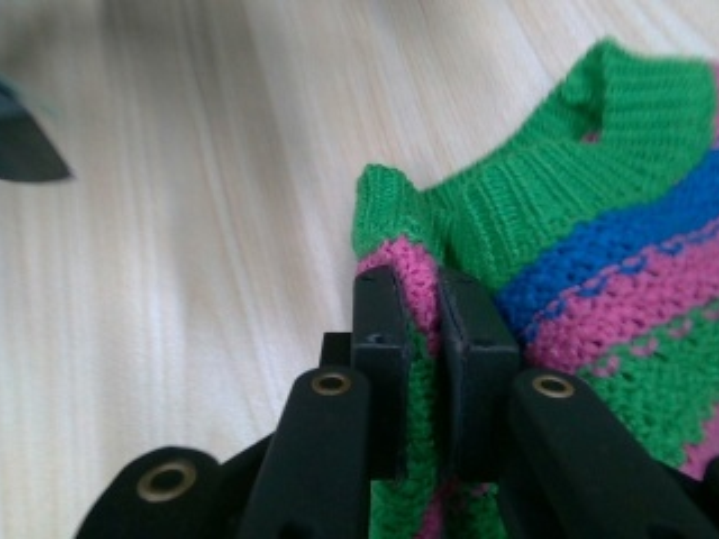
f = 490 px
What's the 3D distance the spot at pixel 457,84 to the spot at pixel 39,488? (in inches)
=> Best guess: 6.6 in.
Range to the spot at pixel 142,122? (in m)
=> Looks like 0.170 m.
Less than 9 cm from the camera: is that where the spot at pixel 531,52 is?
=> no
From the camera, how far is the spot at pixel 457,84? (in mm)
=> About 151 mm.
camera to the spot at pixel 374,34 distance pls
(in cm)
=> Estimated at 16.3 cm.
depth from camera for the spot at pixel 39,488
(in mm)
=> 134 mm from the camera.
